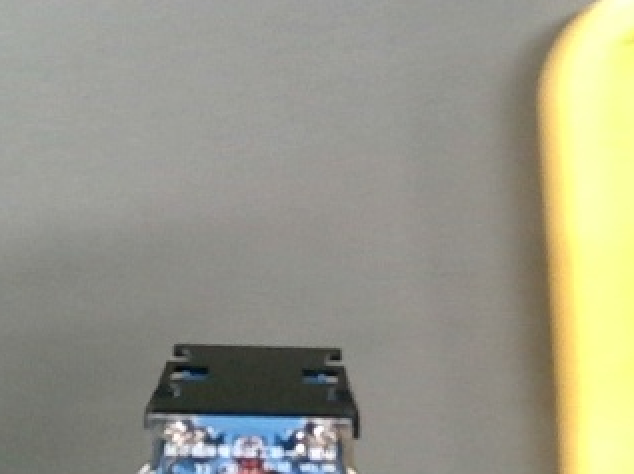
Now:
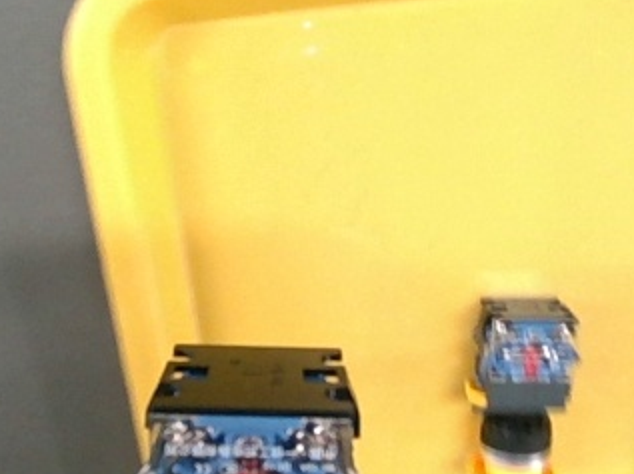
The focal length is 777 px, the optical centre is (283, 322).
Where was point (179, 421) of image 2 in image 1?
moved
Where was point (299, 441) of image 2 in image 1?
moved
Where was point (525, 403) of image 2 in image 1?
out of view
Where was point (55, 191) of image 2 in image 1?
[483, 206]
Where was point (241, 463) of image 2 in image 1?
moved
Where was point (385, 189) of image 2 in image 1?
out of view
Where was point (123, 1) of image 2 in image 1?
[622, 26]
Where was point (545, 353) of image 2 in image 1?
out of view
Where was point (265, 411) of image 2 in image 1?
moved
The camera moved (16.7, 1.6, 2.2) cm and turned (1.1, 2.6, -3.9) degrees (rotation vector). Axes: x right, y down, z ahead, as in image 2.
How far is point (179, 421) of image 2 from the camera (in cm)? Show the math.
In image 1: it moved, so can't triangulate
Depth by eye ≈ 13.9 cm
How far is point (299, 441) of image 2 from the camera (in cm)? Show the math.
In image 1: it moved, so can't triangulate
Depth by eye ≈ 13.6 cm
